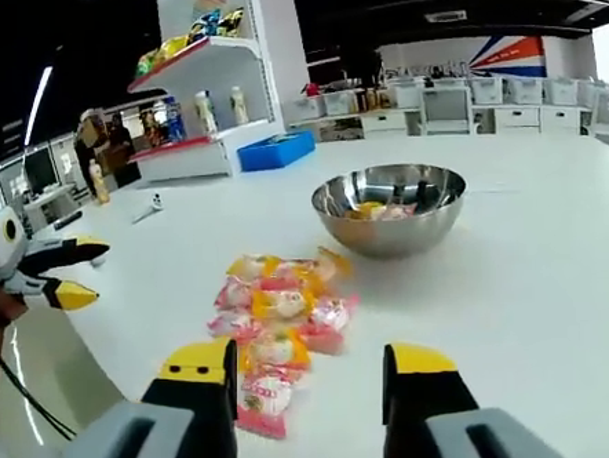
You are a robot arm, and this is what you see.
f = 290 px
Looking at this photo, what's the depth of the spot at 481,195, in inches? 18.9in
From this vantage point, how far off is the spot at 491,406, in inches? 6.1in
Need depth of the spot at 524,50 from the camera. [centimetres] 412.8cm
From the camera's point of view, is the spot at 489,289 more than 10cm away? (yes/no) yes
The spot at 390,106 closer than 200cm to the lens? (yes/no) no
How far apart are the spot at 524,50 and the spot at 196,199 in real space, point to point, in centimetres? 722.5cm
